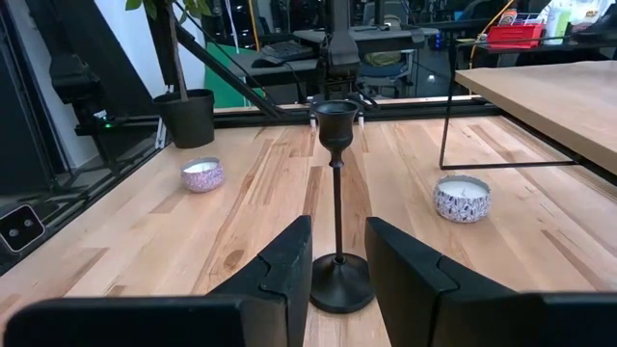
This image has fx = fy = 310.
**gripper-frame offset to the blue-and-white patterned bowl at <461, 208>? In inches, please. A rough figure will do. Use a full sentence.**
Measured from the fingertips in the gripper's frame, the blue-and-white patterned bowl at <461, 208> lies 6 inches to the right, 4 inches down and 9 inches forward.

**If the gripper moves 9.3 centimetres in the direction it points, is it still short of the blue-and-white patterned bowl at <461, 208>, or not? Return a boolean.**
true

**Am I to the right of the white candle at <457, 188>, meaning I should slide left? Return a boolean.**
false

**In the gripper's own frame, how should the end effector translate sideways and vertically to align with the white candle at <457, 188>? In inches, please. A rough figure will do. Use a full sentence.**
The alignment correction needed for the white candle at <457, 188> in the gripper's frame is 6 inches to the right and 4 inches down.

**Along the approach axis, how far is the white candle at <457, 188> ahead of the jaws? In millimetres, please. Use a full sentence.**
Along the tool axis, the white candle at <457, 188> sits beyond the tool tip by 248 millimetres.

